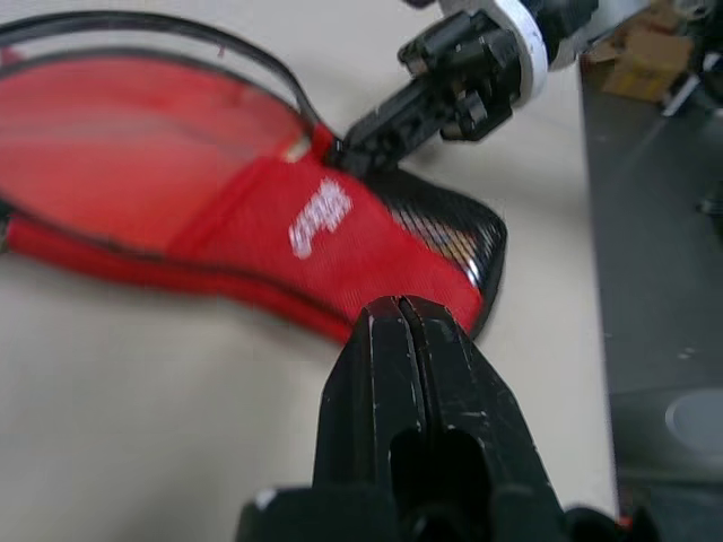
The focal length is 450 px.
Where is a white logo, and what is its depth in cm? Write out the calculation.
Position in the image: (328, 208)
Edges: (303, 209), (332, 231)
Size in the image = √((332 - 303)² + (231 - 209)²) = 36 px
Actual size ≈ 1.6 cm
Depth = focal length × actual size / size in the image = 450 × 1.6 / 36 = 20.0 cm
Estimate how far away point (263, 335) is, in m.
0.181
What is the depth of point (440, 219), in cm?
21.8
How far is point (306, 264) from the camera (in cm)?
17.8
